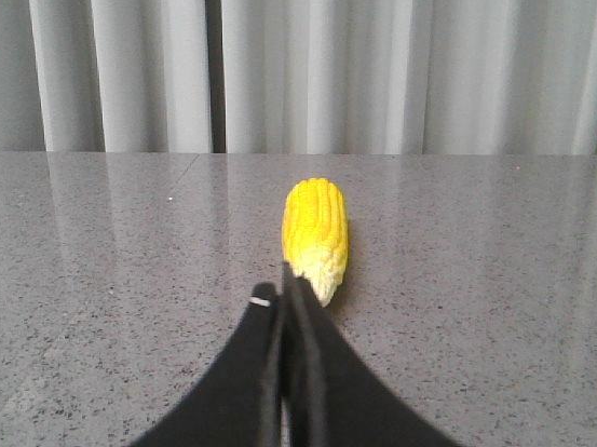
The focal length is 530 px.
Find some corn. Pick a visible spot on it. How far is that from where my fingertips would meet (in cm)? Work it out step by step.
Where the fingertips would meet: pixel (288, 321), depth ≈ 11.7 cm
Corn: pixel (315, 220), depth ≈ 37.9 cm
Forward = object depth − fingertip depth = 37.9 − 11.7 = 26.2 cm
Right of the fingertips ≈ 2.6 cm
Down from the fingertips ≈ 0.1 cm
Distance = √(forward² + right² + down²) = √(26.2² + 2.6² + 0.1²) = 26.3 cm
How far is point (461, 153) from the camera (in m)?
0.750
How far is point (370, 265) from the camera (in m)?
0.408
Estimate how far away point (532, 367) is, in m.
0.289
